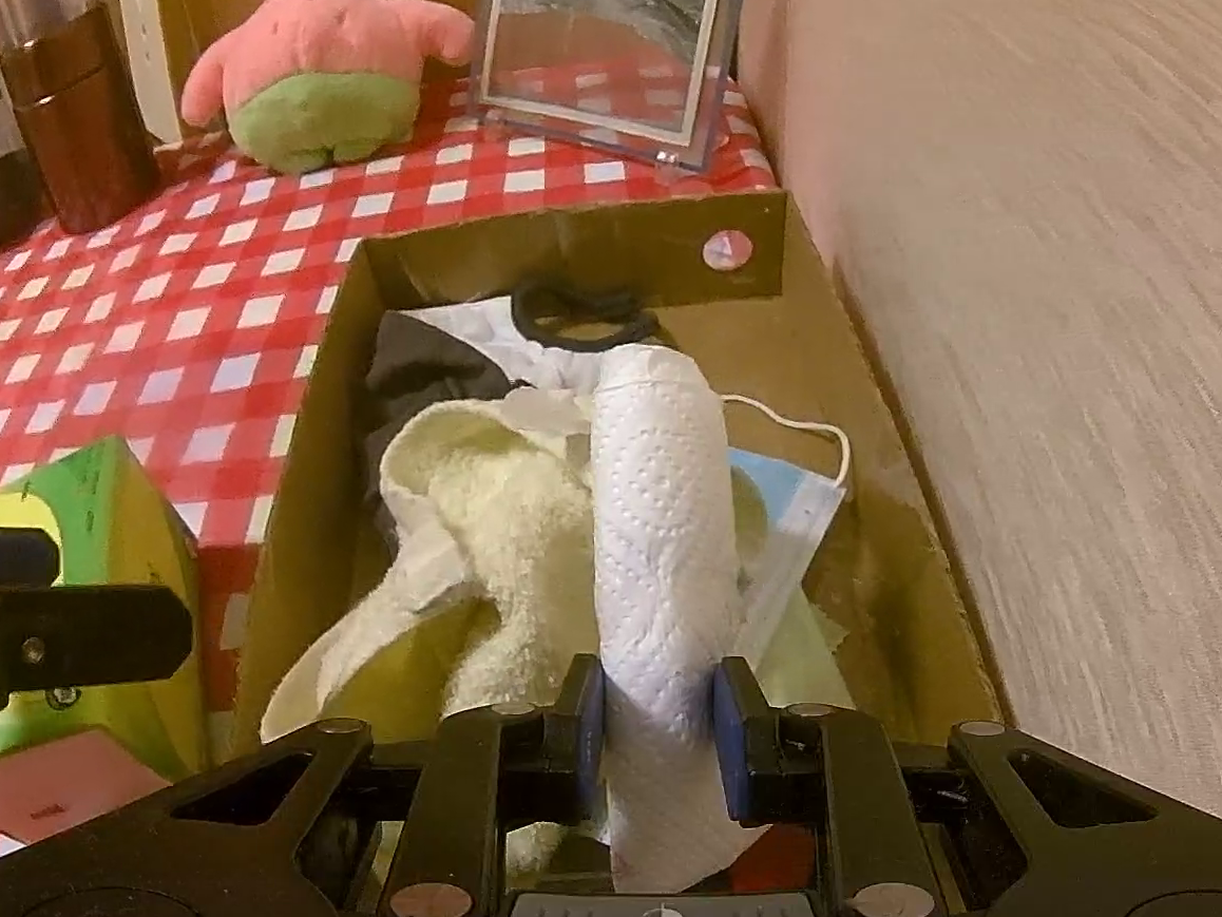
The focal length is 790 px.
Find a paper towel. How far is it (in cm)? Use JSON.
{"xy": [665, 558], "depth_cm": 13.6}
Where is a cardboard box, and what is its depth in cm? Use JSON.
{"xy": [770, 335], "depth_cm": 38.1}
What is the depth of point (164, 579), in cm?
25.5
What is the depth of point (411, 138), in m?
0.550
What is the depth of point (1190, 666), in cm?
12.4
